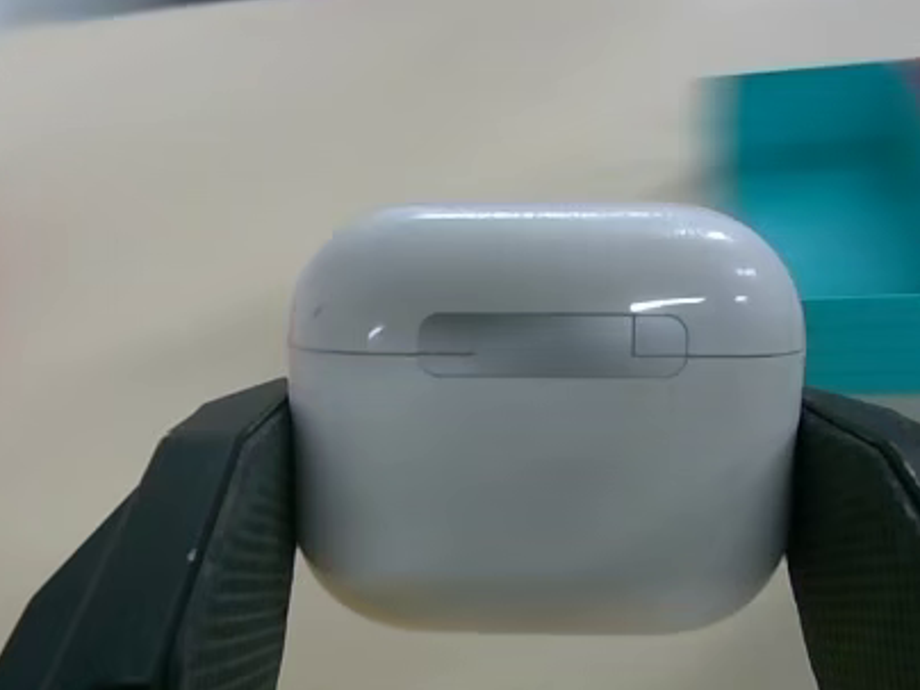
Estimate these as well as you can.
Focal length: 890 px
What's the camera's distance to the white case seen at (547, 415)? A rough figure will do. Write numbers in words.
Nine centimetres.
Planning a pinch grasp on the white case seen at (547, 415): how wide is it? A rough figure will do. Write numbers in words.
Five centimetres.
